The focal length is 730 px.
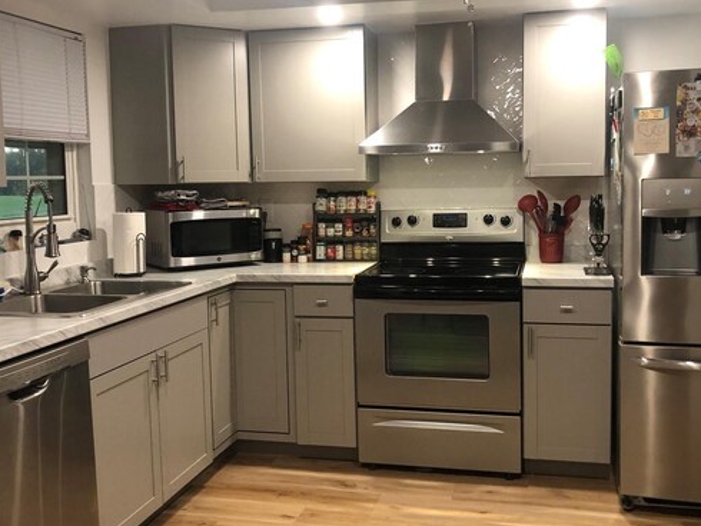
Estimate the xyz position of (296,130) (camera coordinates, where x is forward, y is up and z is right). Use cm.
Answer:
(387, 70, -28)

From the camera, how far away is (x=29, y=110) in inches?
129

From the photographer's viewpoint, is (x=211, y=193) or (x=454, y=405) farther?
(x=211, y=193)

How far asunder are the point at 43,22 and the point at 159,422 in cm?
190

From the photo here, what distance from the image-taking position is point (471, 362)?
3407mm

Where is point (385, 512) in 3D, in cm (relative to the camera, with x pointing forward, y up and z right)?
(313, -107, 15)

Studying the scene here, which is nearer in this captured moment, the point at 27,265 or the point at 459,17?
the point at 27,265

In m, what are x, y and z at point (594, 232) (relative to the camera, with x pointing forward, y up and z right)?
(3.54, 0.15, 1.21)

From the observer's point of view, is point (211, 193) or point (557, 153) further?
point (211, 193)

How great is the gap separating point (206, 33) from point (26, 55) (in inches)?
35.5

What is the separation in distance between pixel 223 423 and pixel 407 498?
0.96 meters

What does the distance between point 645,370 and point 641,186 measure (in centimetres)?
77

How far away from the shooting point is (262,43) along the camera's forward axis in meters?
3.86

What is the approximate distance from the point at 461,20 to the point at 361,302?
154 cm

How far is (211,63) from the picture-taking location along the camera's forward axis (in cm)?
382

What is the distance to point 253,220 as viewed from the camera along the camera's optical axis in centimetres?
396

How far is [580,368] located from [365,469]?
1149 mm

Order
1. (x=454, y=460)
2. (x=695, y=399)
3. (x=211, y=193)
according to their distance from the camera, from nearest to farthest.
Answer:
(x=695, y=399) → (x=454, y=460) → (x=211, y=193)

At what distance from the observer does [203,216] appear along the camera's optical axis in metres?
3.78

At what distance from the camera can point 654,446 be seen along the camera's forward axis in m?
3.00

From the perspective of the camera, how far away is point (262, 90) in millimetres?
3887

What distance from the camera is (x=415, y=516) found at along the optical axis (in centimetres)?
308

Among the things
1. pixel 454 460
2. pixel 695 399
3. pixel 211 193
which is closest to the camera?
pixel 695 399
